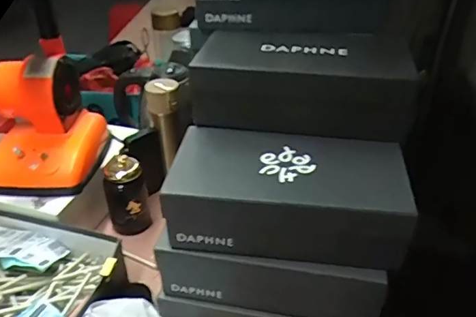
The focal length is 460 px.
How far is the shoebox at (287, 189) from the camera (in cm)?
61.0
